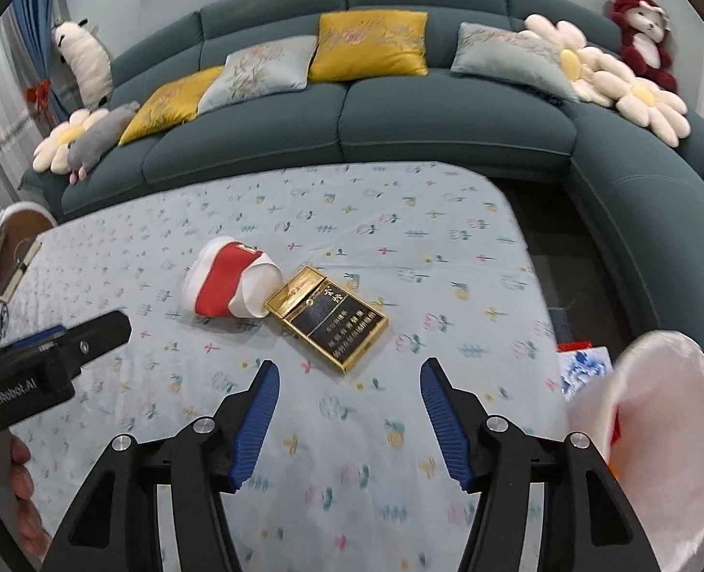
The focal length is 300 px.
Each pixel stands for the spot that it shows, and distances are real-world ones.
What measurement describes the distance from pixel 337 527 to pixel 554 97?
3.681 ft

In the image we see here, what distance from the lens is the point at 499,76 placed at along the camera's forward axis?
0.68m

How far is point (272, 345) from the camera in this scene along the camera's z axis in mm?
238

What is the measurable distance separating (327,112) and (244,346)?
2.300 ft

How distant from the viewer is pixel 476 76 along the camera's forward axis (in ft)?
2.37

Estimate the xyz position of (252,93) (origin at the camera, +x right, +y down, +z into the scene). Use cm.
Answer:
(-32.2, -62.7, 78.8)

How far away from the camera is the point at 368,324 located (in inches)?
8.91

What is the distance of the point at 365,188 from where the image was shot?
35.5cm

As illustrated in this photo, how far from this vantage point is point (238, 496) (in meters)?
0.16

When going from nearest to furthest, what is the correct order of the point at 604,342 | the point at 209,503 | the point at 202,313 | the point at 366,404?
the point at 209,503, the point at 366,404, the point at 202,313, the point at 604,342

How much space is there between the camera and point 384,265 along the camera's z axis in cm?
27.5

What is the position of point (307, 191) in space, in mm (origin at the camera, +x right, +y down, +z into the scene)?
(-57, -121, 367)

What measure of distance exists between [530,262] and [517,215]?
2.587 ft

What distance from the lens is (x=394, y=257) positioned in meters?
0.28

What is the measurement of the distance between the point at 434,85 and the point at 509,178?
0.35 m

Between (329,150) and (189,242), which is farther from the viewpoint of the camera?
(329,150)

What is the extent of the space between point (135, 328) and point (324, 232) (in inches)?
9.40

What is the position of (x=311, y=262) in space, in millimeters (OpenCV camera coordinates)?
(-39, -23, 289)

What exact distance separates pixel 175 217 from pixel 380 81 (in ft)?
2.39

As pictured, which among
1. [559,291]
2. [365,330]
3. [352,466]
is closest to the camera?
[352,466]

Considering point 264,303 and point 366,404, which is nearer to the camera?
point 366,404

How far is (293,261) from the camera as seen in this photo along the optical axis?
29.2cm
